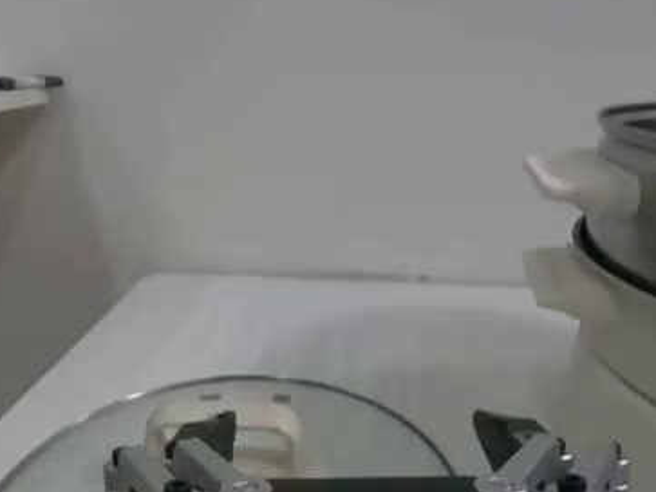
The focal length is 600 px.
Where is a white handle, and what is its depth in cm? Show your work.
Location: (579, 179)
Edge pixels: (534, 182), (638, 182)
Size in the image = 638 − 534 = 104 px
Real size ≈ 4.9 cm
Depth = focal length × real size / size in the image = 600 × 4.9 / 104 = 28.3 cm
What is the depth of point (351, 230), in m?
0.684
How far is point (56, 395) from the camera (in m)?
0.477
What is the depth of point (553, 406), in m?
0.461
